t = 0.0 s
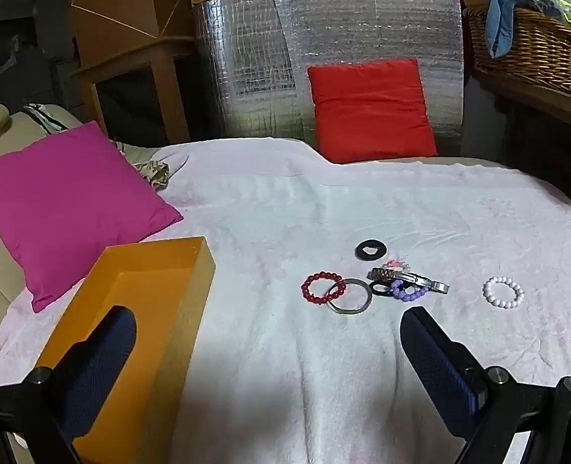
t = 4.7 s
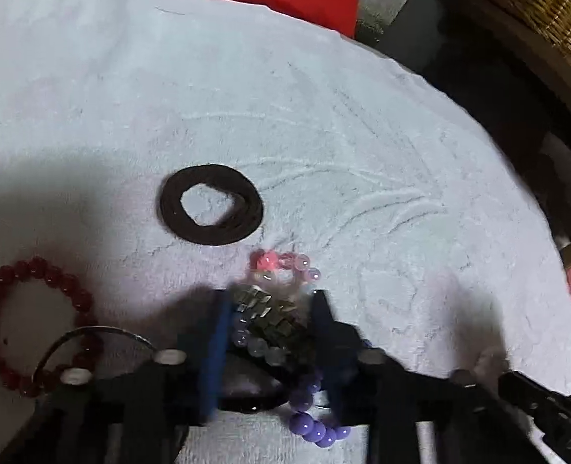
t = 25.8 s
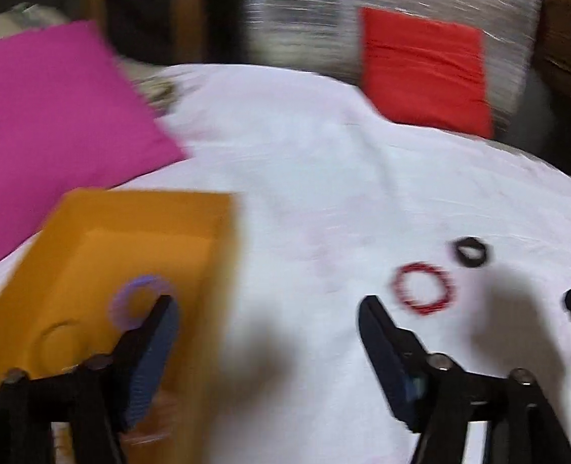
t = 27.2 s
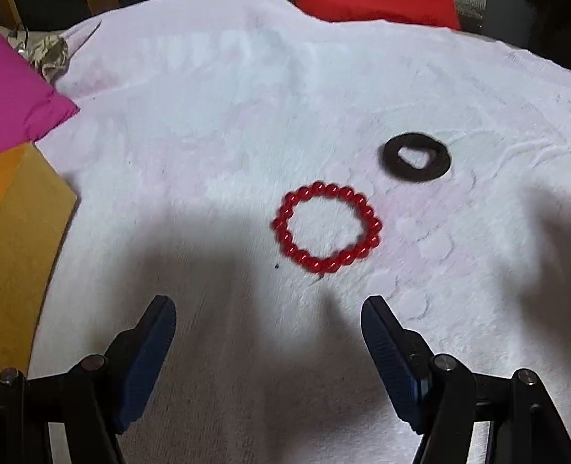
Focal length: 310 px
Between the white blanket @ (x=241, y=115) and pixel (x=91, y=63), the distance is 14 inches.
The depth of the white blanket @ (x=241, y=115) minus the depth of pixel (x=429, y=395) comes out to 8 inches.
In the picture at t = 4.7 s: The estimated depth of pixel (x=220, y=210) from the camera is 6 inches.
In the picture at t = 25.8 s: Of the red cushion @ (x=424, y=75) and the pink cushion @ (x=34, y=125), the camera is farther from the red cushion.
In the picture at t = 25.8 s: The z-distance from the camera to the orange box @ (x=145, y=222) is 12 inches.
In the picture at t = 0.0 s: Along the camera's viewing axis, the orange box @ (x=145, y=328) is 16 inches out.
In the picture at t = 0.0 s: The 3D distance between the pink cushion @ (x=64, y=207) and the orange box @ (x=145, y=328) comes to 13 inches.
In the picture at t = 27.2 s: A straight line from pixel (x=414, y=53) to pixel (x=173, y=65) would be 13 inches long.
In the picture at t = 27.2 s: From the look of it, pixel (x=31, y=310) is 6 inches from the camera.
